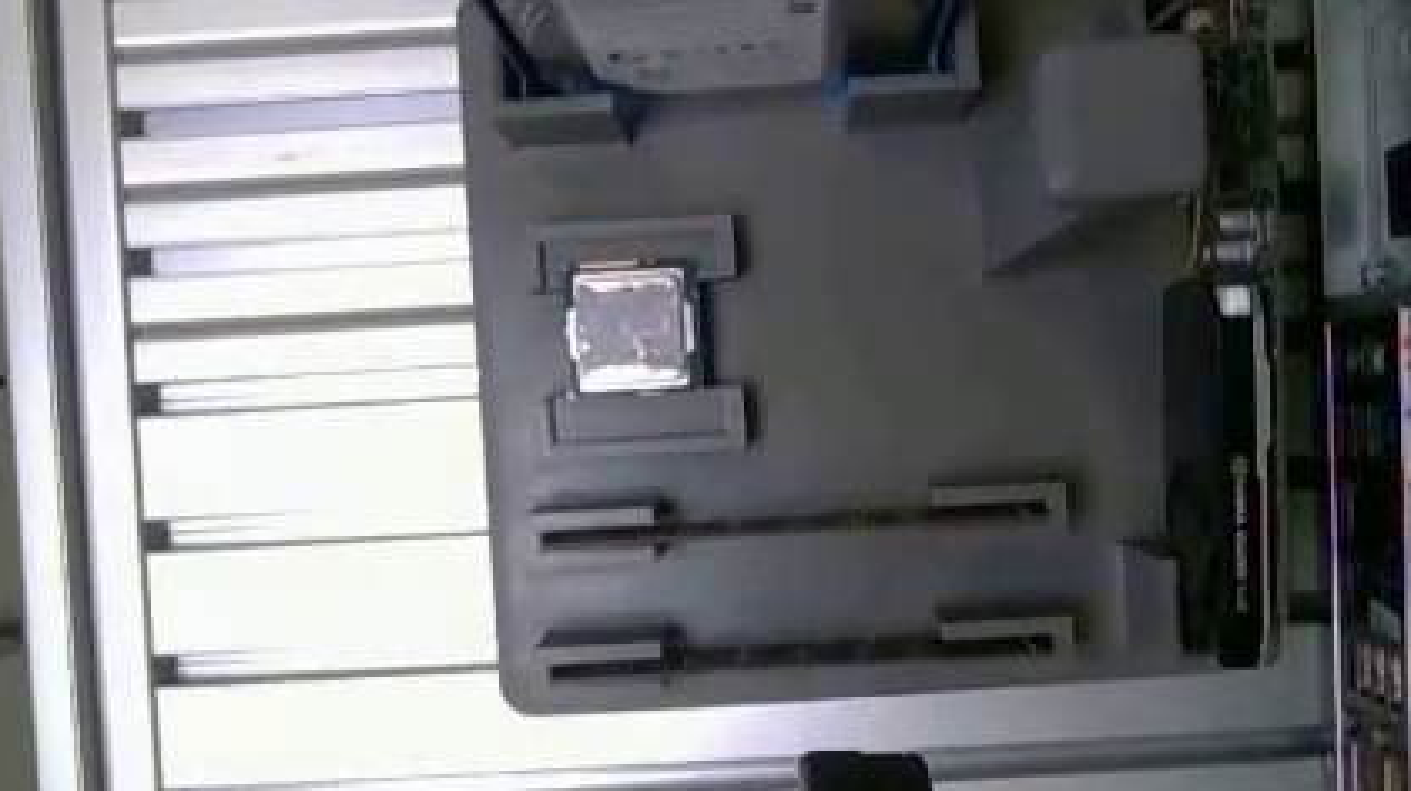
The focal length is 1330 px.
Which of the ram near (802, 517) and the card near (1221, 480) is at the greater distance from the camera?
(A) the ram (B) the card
(A)
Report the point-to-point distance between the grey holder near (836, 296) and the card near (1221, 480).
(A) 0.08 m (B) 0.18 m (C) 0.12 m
(C)
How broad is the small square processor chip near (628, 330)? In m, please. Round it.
0.03 m
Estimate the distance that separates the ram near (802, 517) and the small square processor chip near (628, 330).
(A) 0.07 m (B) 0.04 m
(A)
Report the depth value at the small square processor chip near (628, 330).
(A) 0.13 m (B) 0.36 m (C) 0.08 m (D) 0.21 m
(B)
